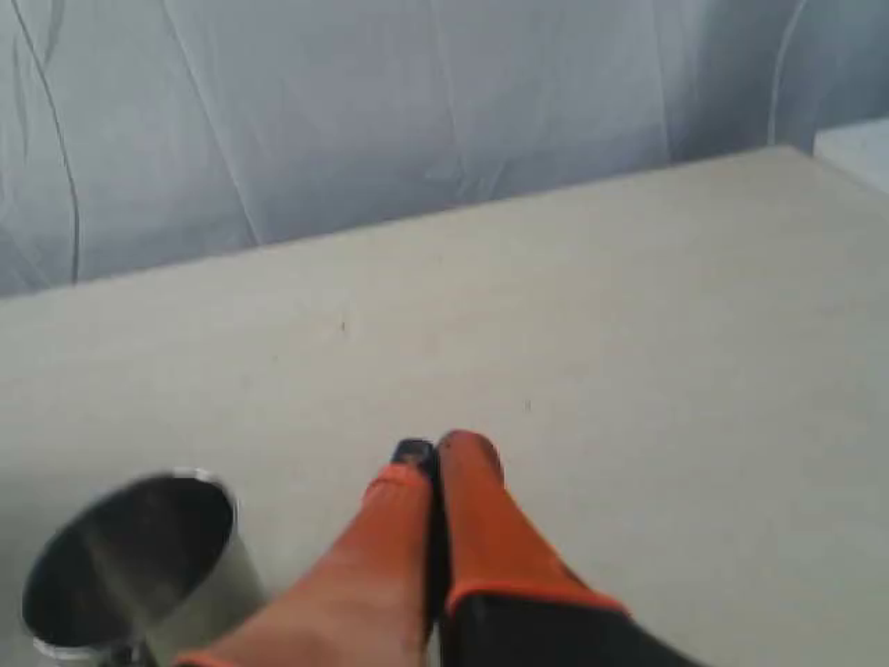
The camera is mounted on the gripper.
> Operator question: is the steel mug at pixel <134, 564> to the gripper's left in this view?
Yes
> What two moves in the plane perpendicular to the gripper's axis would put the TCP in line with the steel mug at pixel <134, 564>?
Left by 136 mm, down by 145 mm
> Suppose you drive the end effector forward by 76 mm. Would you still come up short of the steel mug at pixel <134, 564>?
Yes
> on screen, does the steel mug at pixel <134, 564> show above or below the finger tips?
Below
